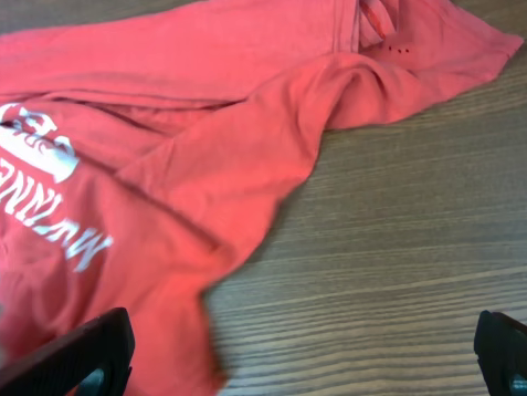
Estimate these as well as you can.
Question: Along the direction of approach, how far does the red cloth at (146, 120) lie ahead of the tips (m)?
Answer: 0.255 metres

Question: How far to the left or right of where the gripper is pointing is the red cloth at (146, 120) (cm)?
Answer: left 15.4 centimetres

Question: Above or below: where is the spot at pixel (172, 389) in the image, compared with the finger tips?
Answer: below

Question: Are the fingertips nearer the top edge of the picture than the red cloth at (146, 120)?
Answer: no

